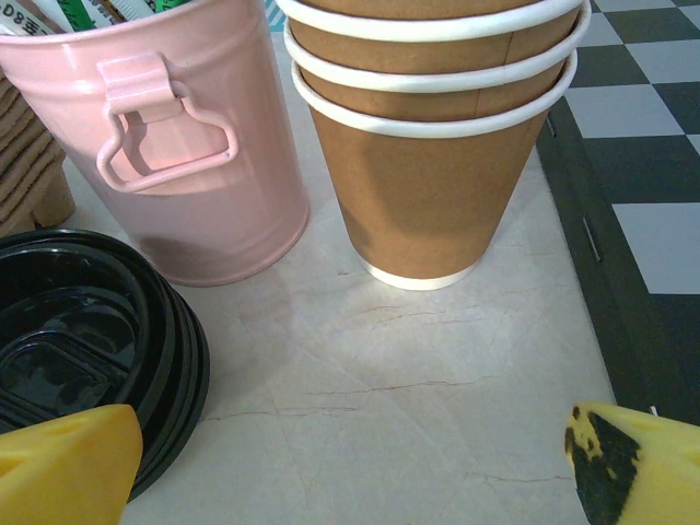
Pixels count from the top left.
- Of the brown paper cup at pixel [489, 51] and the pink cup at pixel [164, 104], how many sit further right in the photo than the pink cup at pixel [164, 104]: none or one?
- one
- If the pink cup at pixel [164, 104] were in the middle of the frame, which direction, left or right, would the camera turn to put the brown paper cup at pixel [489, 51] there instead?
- right
